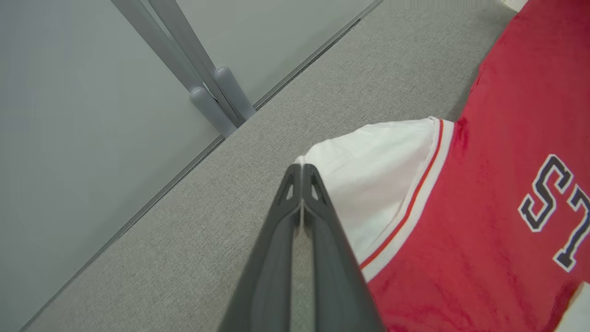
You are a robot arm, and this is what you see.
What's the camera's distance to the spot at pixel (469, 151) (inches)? Close to 7.8 in.
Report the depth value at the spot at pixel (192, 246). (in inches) The spot at pixel (192, 246) sits about 8.1 in away.
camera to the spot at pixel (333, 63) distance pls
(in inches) It's about 11.4 in away.
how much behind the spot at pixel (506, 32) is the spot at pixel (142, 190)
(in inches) Roughly 10.4 in.
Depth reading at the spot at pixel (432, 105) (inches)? Roughly 9.1 in from the viewpoint.
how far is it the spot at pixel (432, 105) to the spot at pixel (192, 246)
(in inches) My estimate is 10.8 in.
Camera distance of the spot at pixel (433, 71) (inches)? The camera is 10.0 in from the spot at pixel (433, 71).
